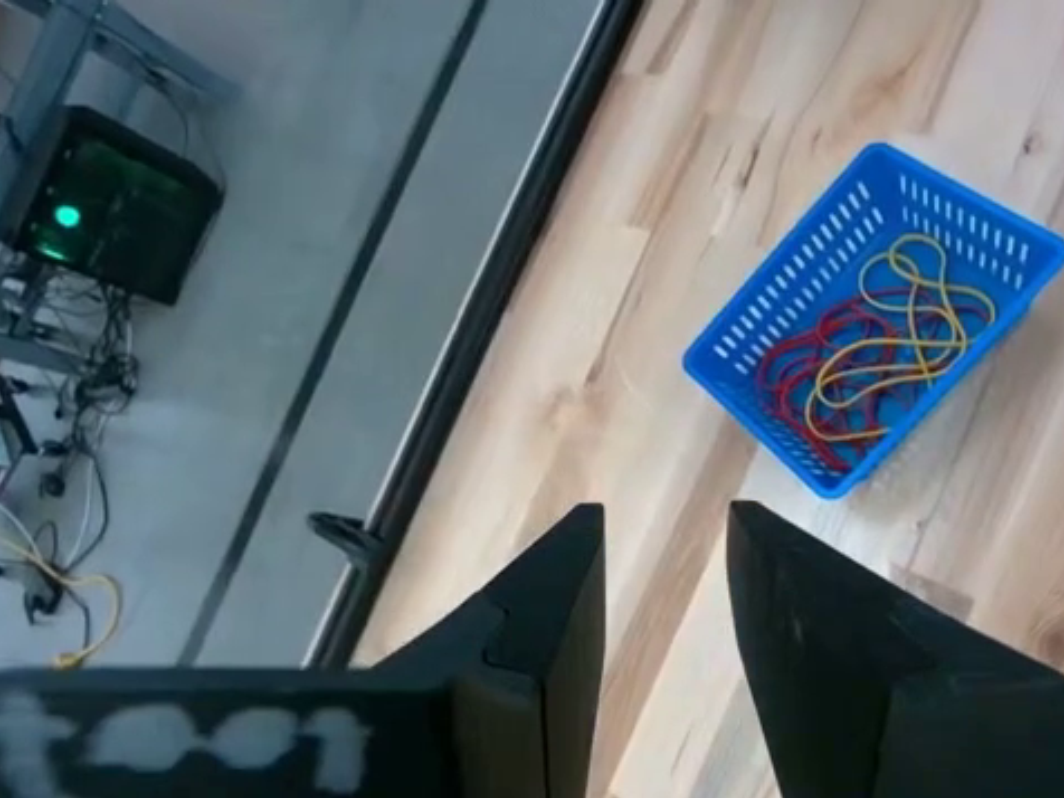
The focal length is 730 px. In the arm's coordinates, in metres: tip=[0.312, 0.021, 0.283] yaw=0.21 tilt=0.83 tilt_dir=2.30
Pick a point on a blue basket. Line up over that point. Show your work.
Blue basket: at (893, 197)
Spot straight below the gripper: (915, 625)
Error right in the picture ~ 0.024 m, after correcting for the viewing angle (in raw pixels, the point is left of the landing spot)
Error up in the picture ~ 0.219 m
Picture right, in the arm's axes = (cos(yaw), sin(yaw)) = (cos(0.21), sin(0.21)) = (0.978, 0.208)
Picture up, in the arm's axes = (-sin(yaw), cos(yaw)) = (-0.208, 0.978)
Move = error right * picture right + error up * picture up = 0.024 * (0.978, 0.208) + 0.219 * (-0.208, 0.978) = (-0.022, 0.219) m
New position = tip + move = (0.312, 0.021) + (-0.022, 0.219) = (0.290, 0.240) m
Length of the move = sqrt((-0.022)**2 + 0.219**2) = 0.220 m
Already lined up (within 0.02 m)? 0.220 >= 0.02, so no
